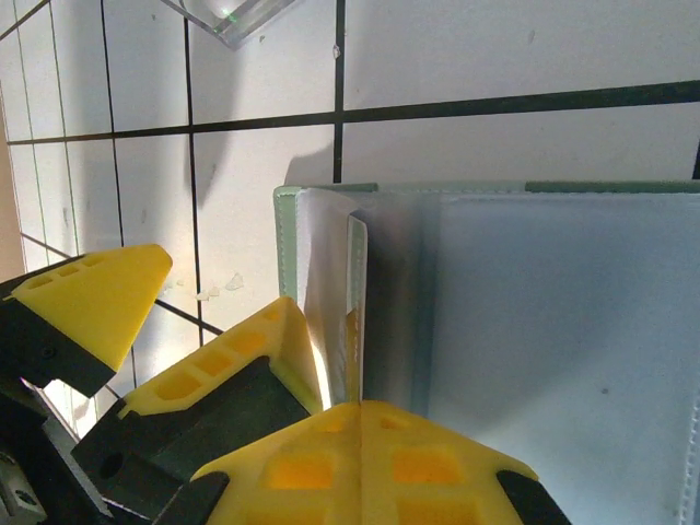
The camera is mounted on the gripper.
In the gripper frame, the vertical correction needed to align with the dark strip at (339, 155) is 1.6 inches up.
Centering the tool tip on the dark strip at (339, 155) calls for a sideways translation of 0.2 inches to the left.
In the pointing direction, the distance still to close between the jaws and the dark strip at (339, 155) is 3.2 inches.
